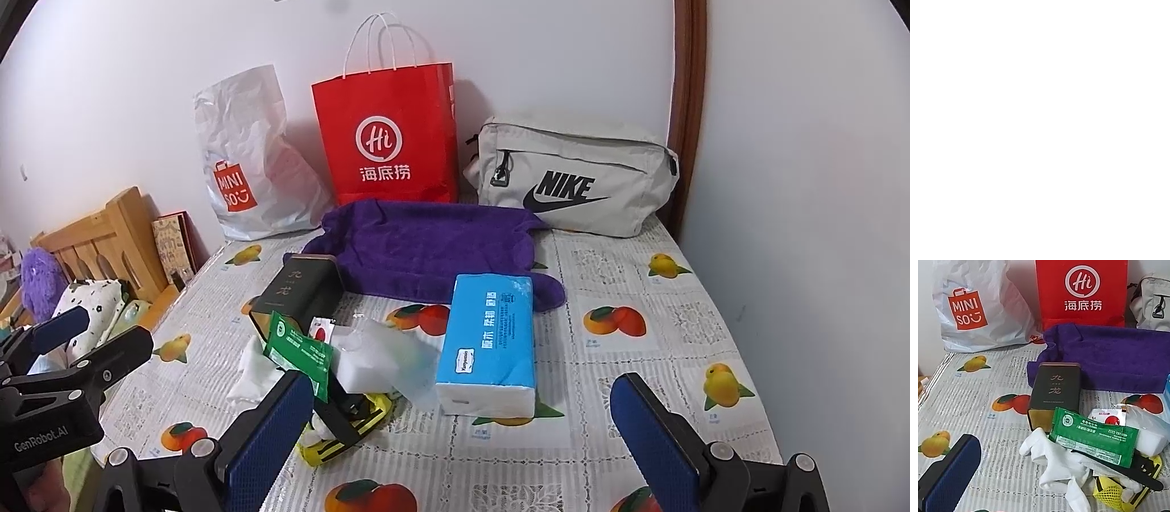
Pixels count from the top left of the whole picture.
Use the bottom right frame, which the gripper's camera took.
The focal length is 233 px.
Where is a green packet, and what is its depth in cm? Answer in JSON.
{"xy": [1096, 440], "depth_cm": 30.7}
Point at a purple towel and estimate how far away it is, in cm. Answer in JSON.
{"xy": [1116, 357], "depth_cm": 55.0}
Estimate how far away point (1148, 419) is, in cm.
31.8
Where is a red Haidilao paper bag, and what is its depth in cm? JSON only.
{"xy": [1081, 278], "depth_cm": 54.4}
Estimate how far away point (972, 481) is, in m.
0.294
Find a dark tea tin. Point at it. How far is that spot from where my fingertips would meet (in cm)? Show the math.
Where the fingertips would meet: pixel (1078, 430), depth ≈ 13.1 cm
Dark tea tin: pixel (1054, 393), depth ≈ 36.6 cm
Forward = object depth - fingertip depth = 36.6 - 13.1 = 23.5 cm
Right of the fingertips ≈ -3.8 cm
Down from the fingertips ≈ 0.2 cm
Total distance = √(forward² + right² + down²) = √(23.5² + (-3.8)² + 0.2²) = 23.8 cm
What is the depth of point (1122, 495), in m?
0.267
